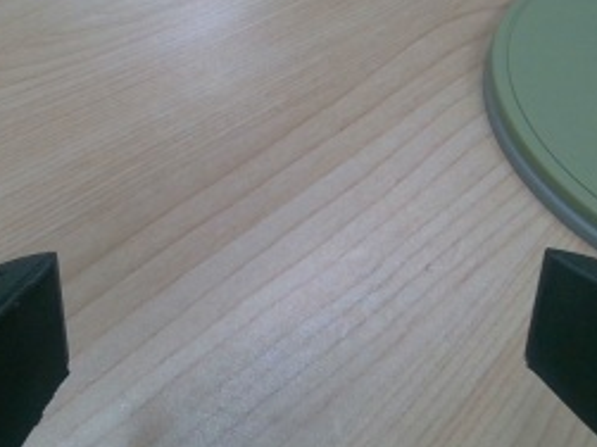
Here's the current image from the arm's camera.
**Estimate the camera's range to pixel (203, 84).**
193 mm

**does the camera sit more than 100 mm from pixel (170, 212)
True or false?**
true

**Distance from camera to pixel (250, 32) minus distance to pixel (588, 241): what is it?**
43 mm

**Where along the depth axis is pixel (450, 122), counting from the camera?**
191 mm

**I'd like the distance from the camera to pixel (552, 110).**
185 mm

**Compute the norm of the vector from pixel (291, 70) to pixel (552, 110).**
92 mm

